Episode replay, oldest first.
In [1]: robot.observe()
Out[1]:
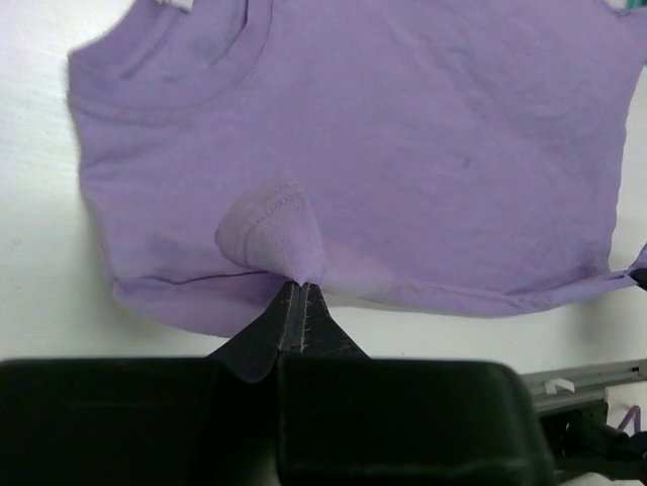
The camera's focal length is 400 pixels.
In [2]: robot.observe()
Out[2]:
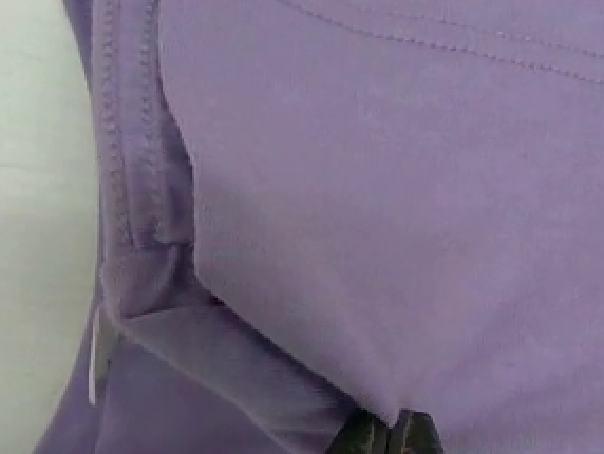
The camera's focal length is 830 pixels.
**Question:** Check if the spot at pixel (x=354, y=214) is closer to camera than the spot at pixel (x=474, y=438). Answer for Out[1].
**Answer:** nope

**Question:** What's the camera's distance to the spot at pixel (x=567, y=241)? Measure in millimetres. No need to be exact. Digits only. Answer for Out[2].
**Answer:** 215

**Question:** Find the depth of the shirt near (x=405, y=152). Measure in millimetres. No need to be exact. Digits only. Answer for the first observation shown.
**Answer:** 368

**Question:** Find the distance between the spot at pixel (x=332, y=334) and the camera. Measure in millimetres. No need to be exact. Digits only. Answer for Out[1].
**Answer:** 94

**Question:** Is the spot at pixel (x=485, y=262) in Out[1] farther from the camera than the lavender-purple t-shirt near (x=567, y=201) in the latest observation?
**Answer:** yep

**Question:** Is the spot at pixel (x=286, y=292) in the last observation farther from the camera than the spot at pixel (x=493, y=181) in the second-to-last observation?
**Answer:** nope

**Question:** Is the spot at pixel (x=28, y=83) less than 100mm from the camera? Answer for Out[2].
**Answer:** nope

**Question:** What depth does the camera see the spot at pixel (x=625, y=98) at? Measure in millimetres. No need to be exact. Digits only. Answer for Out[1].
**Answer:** 560

